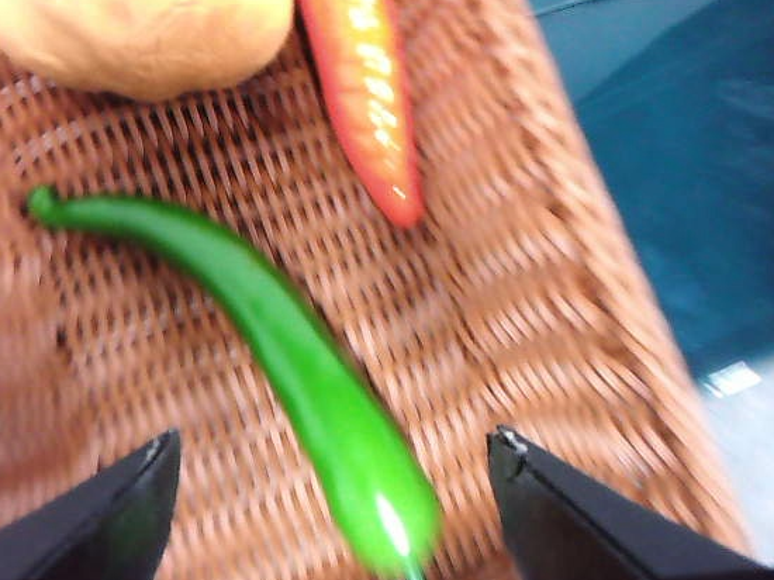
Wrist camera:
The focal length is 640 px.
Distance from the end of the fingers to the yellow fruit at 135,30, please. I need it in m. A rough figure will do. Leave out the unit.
0.13
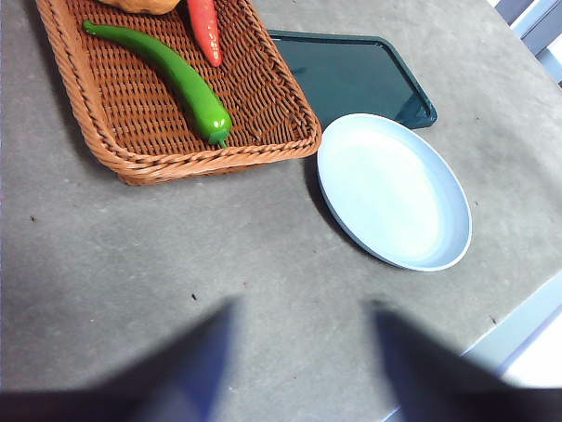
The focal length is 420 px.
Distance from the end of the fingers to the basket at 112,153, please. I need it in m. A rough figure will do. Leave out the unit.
0.20
